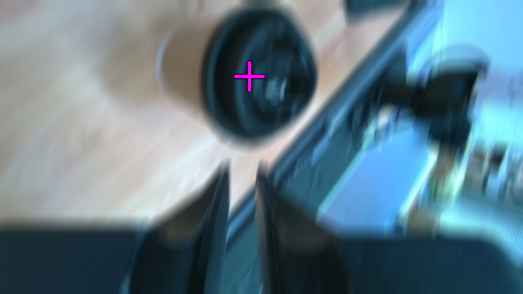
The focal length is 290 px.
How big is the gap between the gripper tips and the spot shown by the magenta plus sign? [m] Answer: 0.054
